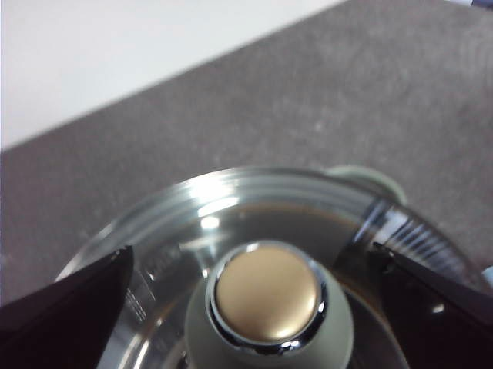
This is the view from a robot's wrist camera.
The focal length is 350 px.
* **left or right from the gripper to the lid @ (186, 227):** Left.
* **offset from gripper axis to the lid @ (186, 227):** 0.043 meters left and 0.034 meters down.
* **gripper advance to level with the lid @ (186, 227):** 0.088 meters.
